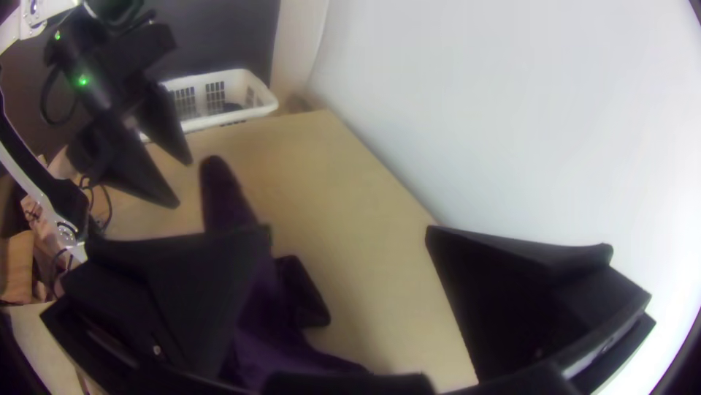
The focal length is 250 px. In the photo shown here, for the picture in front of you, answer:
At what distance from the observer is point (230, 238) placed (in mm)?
72

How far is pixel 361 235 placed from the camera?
1.470ft

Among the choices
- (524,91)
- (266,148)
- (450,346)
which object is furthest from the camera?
(266,148)

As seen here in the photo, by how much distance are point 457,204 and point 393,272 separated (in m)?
0.280

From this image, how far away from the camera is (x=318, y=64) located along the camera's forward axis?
976mm

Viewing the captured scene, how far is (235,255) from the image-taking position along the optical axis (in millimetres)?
75

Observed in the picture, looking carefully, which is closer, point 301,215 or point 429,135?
point 301,215

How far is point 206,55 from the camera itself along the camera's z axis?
1.191 m

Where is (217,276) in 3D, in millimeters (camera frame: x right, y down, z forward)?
(-41, 33, 63)

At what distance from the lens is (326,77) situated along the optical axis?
3.111 ft

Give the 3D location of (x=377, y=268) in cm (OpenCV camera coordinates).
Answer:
(4.5, 17.1, 40.3)

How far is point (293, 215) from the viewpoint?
0.442 meters

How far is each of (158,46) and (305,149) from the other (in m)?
0.464

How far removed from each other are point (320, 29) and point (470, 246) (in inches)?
41.39

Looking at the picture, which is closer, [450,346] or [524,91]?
[450,346]

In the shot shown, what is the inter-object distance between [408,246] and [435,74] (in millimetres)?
398

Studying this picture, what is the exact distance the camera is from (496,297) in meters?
0.057

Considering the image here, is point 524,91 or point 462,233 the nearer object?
point 462,233

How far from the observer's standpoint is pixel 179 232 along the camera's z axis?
13.62 inches

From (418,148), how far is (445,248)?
58.8 cm

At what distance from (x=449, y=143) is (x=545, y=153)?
0.237m

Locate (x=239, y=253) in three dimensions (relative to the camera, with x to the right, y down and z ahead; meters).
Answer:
(-0.039, 0.030, 0.077)

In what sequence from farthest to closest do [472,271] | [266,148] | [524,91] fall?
[266,148]
[524,91]
[472,271]
